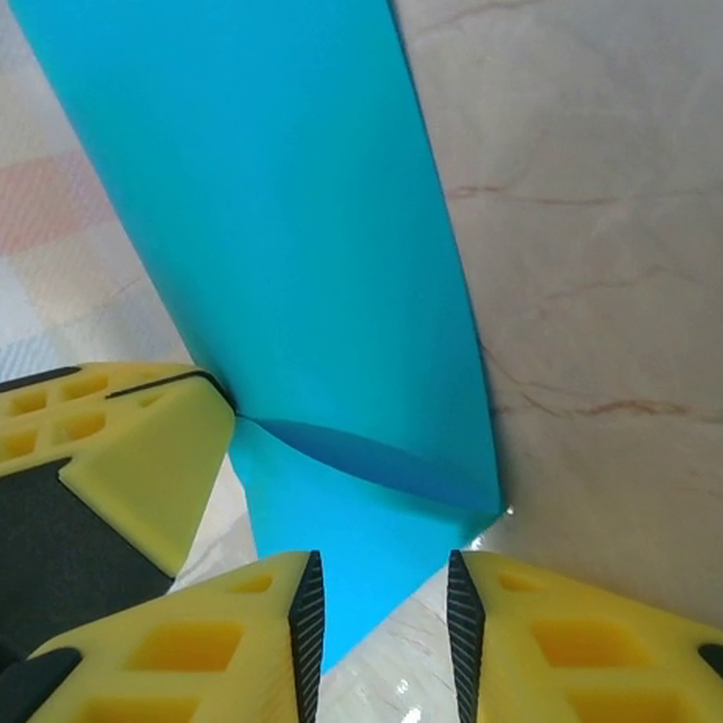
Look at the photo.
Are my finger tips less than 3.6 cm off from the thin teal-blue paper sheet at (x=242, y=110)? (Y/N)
N

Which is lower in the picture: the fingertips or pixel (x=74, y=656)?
pixel (x=74, y=656)

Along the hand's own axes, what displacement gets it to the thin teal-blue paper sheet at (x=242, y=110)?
left by 2.1 cm, up by 6.5 cm, forward by 2.8 cm

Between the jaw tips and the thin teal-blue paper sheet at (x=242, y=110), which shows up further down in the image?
the jaw tips

